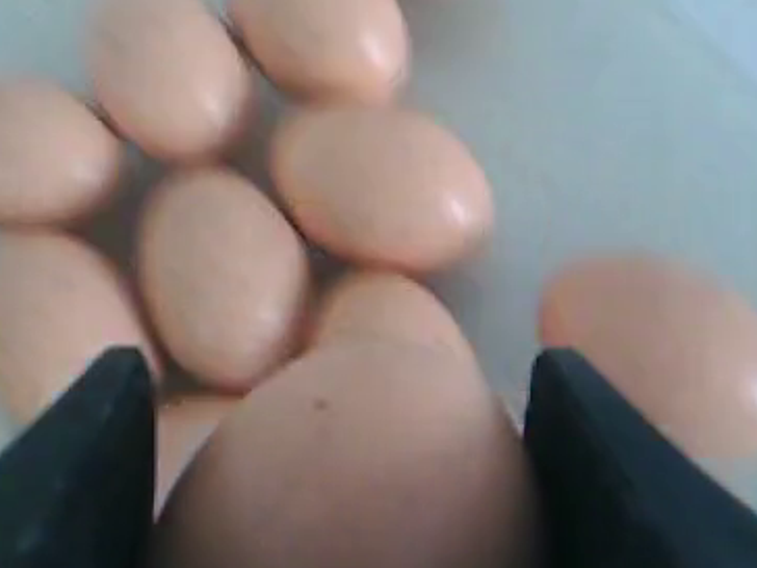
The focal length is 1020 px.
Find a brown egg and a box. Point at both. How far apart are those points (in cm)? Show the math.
Brown egg: at (342, 525), depth ≈ 9.8 cm
Box: at (685, 7), depth ≈ 31.5 cm
Gap across the image ≈ 13.1 cm
Depth gap = 31.5 − 9.8 = 21.7 cm
Total distance = √(gap across the image² + depth gap²) = √(13.1² + 21.7²) = 25.3 cm
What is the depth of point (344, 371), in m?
0.113
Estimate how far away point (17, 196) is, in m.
0.272
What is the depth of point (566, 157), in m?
0.301
